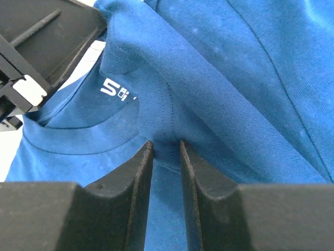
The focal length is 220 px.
**In the approach direction, what's the distance between the fingertips and the collar at (x=72, y=140)? (Unit: centimeters)**
0.9 centimetres

**Which way must you shift to be aligned with the collar at (x=72, y=140): left or right?
(A) left
(B) right**
A

